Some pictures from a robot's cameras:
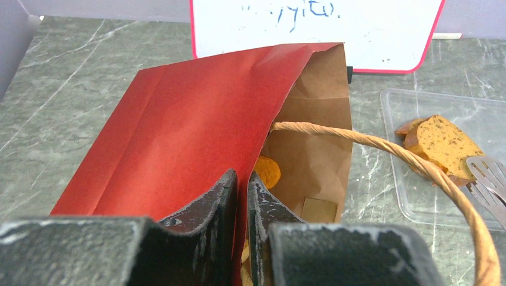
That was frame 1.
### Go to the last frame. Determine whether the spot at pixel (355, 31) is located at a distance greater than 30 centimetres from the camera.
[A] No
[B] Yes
[B] Yes

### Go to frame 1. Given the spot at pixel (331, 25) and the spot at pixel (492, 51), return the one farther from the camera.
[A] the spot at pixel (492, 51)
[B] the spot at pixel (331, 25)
[A] the spot at pixel (492, 51)

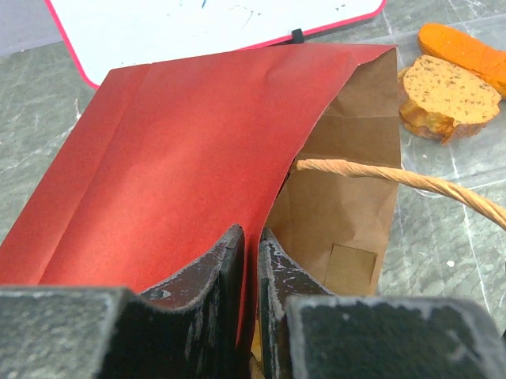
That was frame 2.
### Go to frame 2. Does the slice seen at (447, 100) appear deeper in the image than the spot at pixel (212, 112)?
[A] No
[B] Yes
[B] Yes

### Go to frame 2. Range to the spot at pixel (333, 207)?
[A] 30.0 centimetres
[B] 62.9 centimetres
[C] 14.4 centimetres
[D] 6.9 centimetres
[A] 30.0 centimetres

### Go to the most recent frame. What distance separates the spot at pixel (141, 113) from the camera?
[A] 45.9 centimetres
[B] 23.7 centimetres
[B] 23.7 centimetres

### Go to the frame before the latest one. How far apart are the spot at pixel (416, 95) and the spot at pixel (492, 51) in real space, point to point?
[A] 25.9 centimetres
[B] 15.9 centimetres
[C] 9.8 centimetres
[A] 25.9 centimetres

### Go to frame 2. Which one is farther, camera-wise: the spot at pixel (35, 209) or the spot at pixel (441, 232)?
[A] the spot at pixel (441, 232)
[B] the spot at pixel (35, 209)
[A] the spot at pixel (441, 232)

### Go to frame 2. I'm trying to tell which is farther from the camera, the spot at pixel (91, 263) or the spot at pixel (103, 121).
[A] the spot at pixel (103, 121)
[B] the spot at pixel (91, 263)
[A] the spot at pixel (103, 121)

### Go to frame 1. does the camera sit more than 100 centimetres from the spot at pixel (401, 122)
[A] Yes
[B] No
[B] No

